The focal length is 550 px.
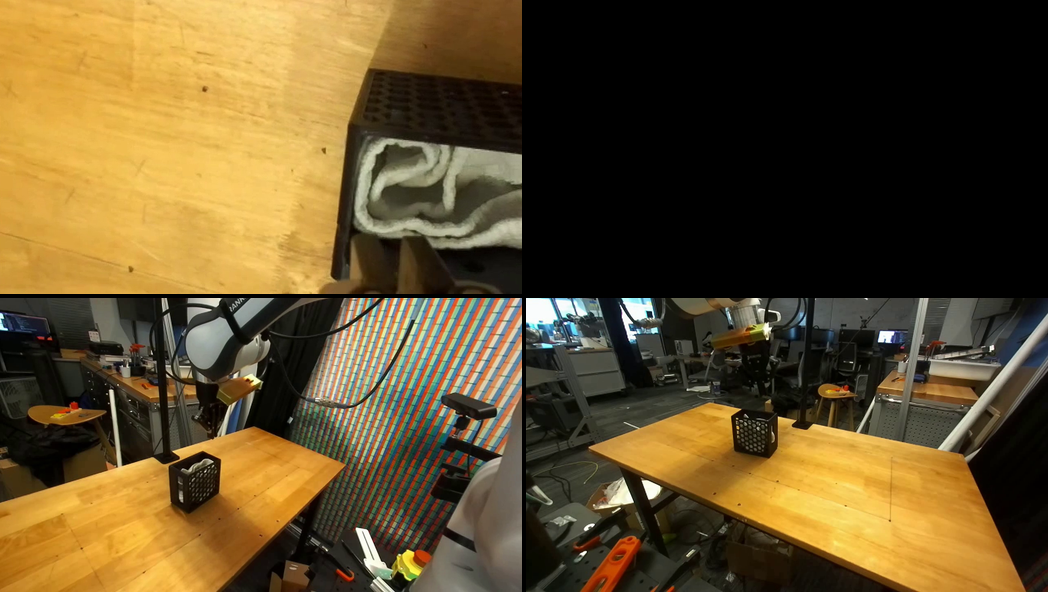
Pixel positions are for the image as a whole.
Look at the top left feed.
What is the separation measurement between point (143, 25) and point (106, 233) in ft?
0.567

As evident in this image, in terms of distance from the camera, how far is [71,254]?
46.7cm

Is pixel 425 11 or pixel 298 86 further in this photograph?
pixel 298 86

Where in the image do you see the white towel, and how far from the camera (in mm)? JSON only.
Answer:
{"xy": [484, 219], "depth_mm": 261}

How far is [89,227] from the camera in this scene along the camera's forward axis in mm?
454

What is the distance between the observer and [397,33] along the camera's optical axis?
0.348 m

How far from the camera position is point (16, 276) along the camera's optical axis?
0.491 meters

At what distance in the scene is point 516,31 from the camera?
330 millimetres

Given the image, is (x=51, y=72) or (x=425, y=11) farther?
(x=51, y=72)

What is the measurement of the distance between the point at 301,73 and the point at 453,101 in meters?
0.115

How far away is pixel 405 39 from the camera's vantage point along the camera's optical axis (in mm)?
348

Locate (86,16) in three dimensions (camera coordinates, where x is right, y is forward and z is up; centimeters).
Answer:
(-11.9, 39.5, 8.9)

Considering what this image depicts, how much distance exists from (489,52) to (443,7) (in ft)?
0.129

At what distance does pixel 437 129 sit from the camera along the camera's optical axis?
23.8cm

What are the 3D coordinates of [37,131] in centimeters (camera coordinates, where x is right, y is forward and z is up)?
(-17.1, 43.5, 1.1)

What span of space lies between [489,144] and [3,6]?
1.125 ft

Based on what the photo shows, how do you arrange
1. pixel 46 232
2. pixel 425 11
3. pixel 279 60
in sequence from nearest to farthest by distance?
pixel 425 11, pixel 279 60, pixel 46 232

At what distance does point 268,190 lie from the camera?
404 millimetres
